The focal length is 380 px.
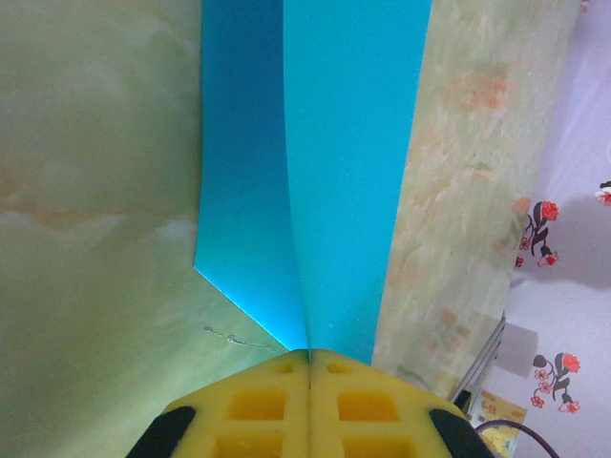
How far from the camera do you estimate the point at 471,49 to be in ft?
0.695

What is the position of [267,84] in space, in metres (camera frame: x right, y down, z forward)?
(-0.008, -0.030, 0.077)

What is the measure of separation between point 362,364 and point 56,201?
6.8cm

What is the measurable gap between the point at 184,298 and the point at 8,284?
38 millimetres

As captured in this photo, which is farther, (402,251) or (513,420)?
(513,420)

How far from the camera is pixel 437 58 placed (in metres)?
0.180

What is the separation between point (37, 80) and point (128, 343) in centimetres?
5.7

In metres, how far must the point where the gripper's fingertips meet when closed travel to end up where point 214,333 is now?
0.030

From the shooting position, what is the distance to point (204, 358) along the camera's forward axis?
0.351 feet

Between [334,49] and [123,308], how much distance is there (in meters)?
0.076

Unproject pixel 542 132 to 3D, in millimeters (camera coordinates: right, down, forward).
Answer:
(306, -125, 480)

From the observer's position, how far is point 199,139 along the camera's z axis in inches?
3.49

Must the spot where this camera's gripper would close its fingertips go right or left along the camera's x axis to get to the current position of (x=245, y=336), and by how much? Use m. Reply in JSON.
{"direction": "left", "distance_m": 0.020}

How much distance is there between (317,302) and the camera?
102 millimetres

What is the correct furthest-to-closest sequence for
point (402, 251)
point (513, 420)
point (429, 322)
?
1. point (513, 420)
2. point (429, 322)
3. point (402, 251)

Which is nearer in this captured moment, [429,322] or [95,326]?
[95,326]

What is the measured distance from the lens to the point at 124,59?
7.1cm

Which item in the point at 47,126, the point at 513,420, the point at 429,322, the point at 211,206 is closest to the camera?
the point at 47,126

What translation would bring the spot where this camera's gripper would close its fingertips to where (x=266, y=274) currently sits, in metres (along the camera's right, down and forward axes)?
(-0.010, -0.019, -0.008)

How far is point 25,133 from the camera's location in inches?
2.45

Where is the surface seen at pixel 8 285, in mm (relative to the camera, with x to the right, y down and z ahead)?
(-52, 10, 65)

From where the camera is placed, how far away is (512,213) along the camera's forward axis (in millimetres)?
441

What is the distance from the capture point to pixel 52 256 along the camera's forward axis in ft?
0.229

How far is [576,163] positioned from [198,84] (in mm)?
620

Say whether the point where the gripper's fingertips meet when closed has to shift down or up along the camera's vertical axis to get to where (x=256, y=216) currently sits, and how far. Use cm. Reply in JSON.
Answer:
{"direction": "up", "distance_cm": 3.3}

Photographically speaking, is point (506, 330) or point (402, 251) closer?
point (402, 251)

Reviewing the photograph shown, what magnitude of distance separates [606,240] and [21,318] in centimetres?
67.0
